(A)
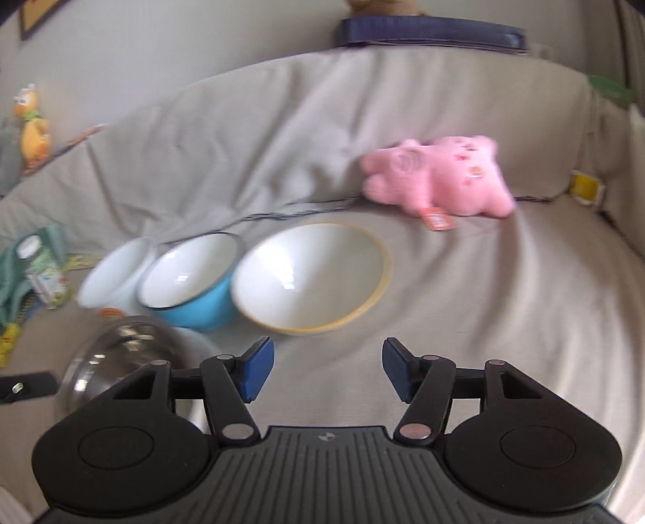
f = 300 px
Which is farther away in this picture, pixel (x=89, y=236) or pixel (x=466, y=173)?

Pixel (x=89, y=236).

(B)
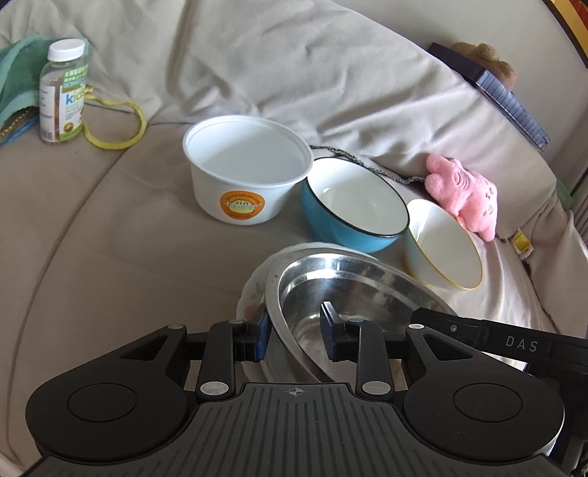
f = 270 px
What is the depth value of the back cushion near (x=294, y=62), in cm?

Around 41 centimeters.

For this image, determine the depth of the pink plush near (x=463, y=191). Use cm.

Around 51 centimeters.

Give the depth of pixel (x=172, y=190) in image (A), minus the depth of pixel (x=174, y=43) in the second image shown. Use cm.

15 centimeters.

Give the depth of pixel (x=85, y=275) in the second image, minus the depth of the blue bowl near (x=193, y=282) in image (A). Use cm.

-15 centimeters.

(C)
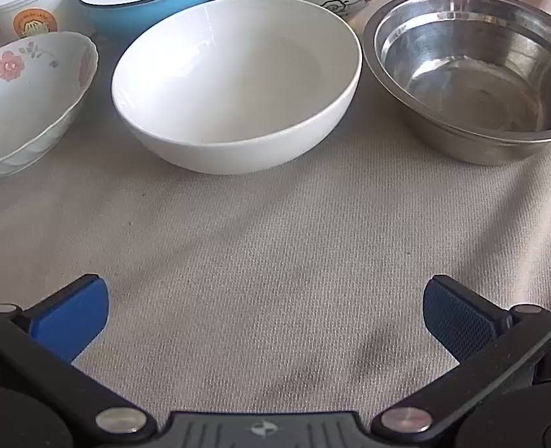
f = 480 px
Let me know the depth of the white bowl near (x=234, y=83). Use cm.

Around 36 centimeters.

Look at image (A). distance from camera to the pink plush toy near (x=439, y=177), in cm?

Around 42 centimeters.

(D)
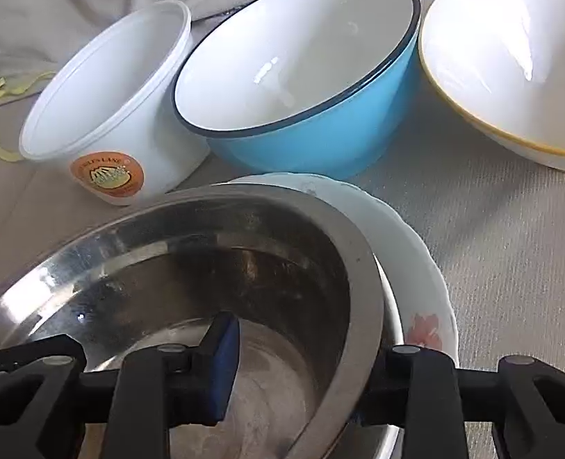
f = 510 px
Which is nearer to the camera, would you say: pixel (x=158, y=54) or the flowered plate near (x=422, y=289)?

The flowered plate near (x=422, y=289).

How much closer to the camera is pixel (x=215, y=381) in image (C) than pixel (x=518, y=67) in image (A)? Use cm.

15 centimeters.

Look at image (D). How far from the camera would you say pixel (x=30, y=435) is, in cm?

Around 6 centimeters.

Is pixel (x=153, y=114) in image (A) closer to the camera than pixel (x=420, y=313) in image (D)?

No.

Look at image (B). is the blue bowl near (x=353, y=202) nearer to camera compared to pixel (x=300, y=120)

Yes.

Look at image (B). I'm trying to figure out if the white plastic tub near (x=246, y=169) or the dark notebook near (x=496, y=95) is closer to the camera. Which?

The white plastic tub.

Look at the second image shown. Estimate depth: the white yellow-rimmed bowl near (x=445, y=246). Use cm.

Around 39 centimeters.

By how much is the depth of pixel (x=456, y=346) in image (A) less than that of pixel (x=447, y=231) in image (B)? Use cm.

12 centimeters.

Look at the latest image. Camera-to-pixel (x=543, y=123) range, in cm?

Around 25 centimeters.

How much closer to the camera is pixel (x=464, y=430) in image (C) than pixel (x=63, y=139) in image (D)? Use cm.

29 centimeters.

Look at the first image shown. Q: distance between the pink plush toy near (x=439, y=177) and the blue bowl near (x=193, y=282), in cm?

Around 38 centimeters.

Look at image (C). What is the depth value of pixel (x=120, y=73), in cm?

Around 30 centimeters.

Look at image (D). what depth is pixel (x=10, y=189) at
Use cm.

Around 49 centimeters.

